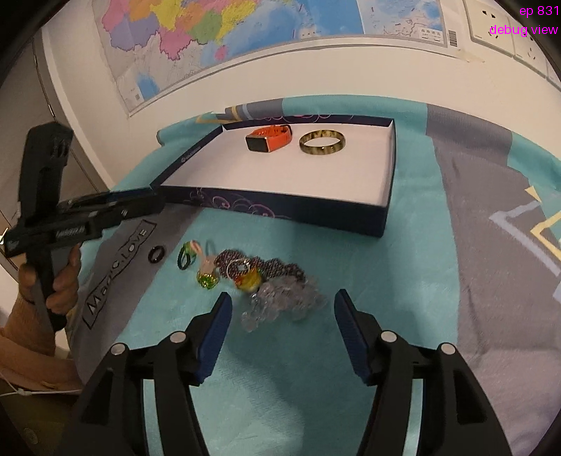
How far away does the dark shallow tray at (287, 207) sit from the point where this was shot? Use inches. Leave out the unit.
6.9
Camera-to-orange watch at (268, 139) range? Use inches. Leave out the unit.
10.4
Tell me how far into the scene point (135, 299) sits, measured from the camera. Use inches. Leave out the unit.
6.8
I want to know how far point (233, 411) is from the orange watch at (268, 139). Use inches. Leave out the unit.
11.5
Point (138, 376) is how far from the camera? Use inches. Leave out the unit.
2.2
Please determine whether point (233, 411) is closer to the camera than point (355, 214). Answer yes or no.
yes
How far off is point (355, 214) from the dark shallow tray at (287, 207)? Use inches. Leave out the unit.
2.2
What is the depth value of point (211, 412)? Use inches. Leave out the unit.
3.9
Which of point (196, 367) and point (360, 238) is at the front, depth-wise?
point (196, 367)
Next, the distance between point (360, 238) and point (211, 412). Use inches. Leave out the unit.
6.5
